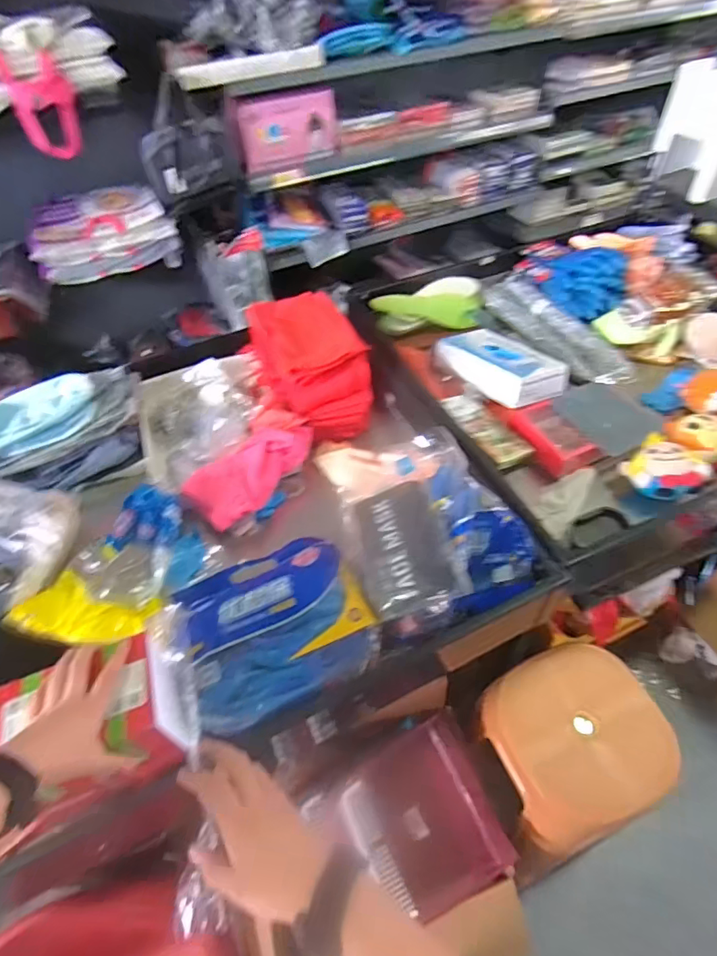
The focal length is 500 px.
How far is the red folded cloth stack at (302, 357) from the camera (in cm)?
102.2
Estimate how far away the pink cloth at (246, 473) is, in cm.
89.5
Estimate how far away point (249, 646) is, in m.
0.631
